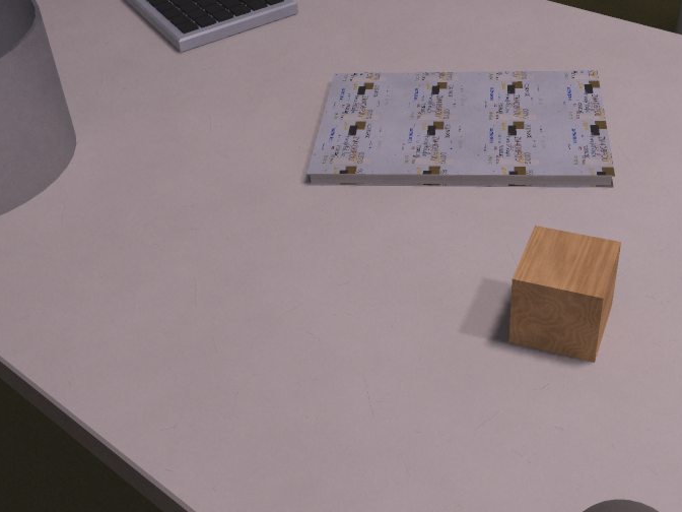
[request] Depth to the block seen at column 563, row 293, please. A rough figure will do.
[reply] 0.51 m
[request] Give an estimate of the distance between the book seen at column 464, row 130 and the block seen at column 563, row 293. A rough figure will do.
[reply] 0.24 m
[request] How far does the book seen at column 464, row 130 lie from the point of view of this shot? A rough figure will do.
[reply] 0.71 m
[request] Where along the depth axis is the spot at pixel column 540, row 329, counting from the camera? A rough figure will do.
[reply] 0.53 m
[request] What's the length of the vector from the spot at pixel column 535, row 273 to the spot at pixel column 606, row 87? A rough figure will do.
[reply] 0.31 m
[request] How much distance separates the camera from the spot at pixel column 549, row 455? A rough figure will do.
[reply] 0.48 m
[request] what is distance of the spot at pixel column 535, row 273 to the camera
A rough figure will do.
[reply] 0.52 m
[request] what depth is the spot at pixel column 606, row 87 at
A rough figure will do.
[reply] 0.76 m
